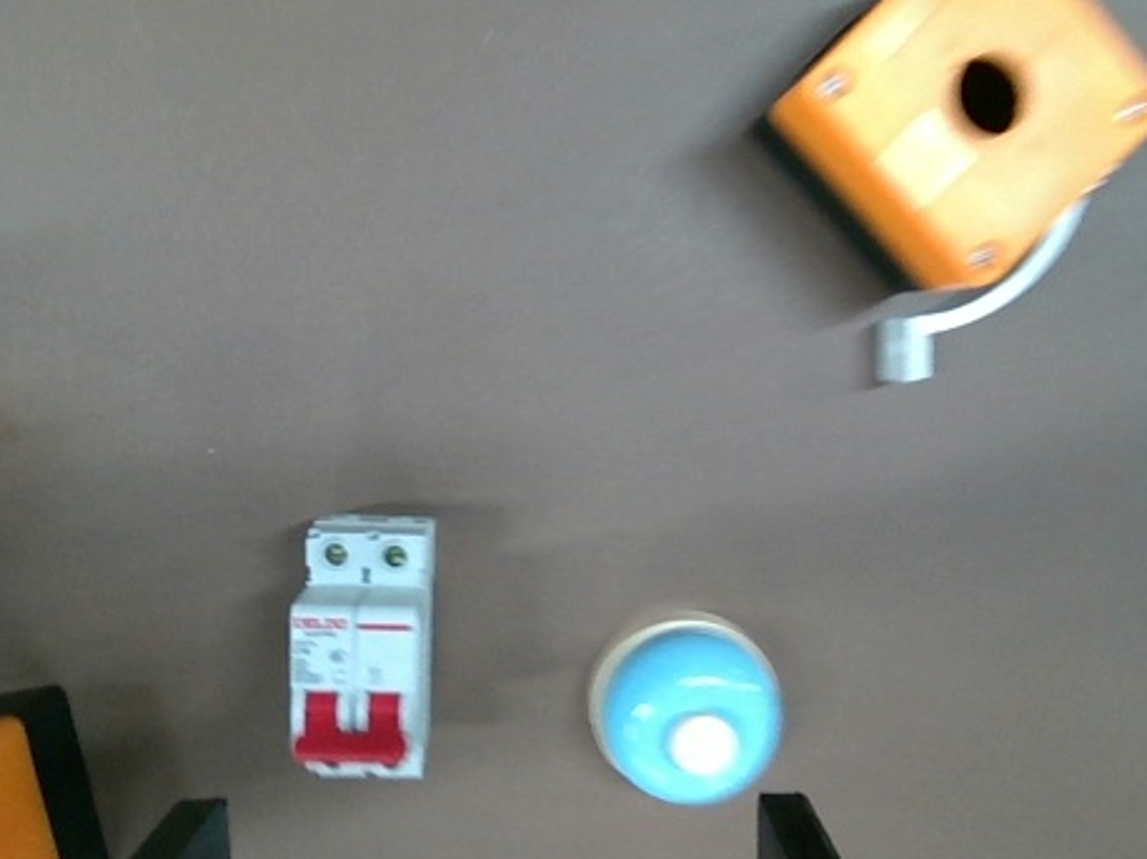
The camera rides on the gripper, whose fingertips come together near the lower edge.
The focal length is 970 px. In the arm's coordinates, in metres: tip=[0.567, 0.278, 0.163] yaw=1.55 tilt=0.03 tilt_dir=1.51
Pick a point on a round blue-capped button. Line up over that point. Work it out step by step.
Round blue-capped button: pixel (687, 707)
Where the gripper would land: (505, 581)
Error right in the picture ≈ 0.057 m
Error up in the picture ≈ -0.033 m
Picture right, in the arm's axes = (cos(yaw), sin(yaw)) = (cos(1.55), sin(1.55)) = (0.021, 1.000)
Picture up, in the arm's axes = (-sin(yaw), cos(yaw)) = (-1.000, 0.021)
Move = error right · picture right + error up · picture up = 0.057 · (0.021, 1.000) + (-0.033) · (-1.000, 0.021) = (0.034, 0.056) m
Target = tip + move = (0.567, 0.278) + (0.034, 0.056) = (0.601, 0.334) m
Distance to move = √(0.034² + 0.056²) = 0.066 m
Lined up before the move (within 0.02 m)? 0.066 ≥ 0.02, so no
